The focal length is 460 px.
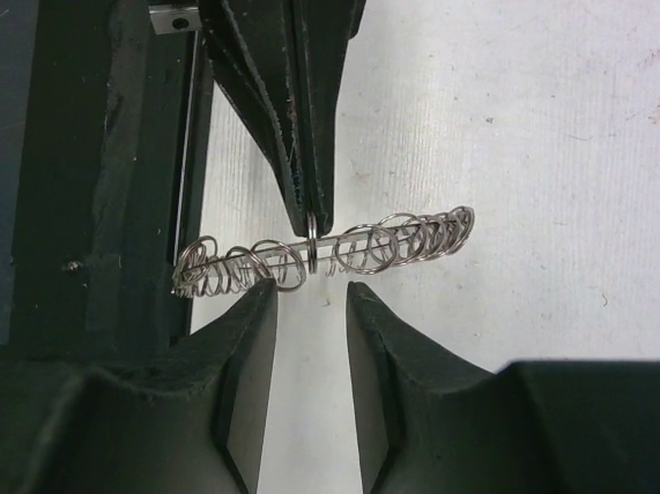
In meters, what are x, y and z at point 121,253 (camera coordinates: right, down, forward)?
(-0.169, 0.005, 0.364)

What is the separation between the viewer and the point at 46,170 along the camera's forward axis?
0.368 meters

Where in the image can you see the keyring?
(334, 248)

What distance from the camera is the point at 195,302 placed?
0.361 metres

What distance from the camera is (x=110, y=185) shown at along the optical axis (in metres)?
0.366

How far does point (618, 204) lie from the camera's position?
34.7 cm

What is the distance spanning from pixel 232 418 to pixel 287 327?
0.288m

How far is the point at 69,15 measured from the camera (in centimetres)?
37.1

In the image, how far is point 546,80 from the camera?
0.353 metres

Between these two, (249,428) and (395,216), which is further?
(395,216)

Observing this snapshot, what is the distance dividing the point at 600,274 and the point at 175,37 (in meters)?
0.387

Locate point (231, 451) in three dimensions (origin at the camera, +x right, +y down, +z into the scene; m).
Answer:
(-0.015, 0.032, 0.071)

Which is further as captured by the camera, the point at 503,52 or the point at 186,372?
the point at 503,52

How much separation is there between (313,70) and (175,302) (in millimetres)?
282

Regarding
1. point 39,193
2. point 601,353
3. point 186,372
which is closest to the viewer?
point 186,372

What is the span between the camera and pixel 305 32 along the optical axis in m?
0.122

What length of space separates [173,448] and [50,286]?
37.8 cm

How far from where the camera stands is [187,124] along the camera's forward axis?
36.7cm
